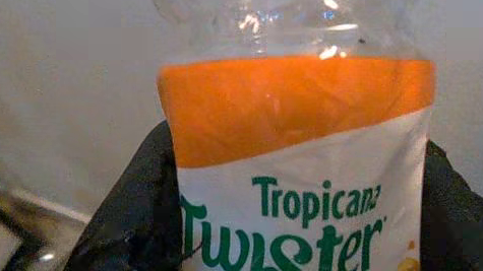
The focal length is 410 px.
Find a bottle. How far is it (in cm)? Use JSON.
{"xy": [279, 179], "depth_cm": 5.9}
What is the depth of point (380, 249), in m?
0.063
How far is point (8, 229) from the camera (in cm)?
84.3
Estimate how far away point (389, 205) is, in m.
0.063
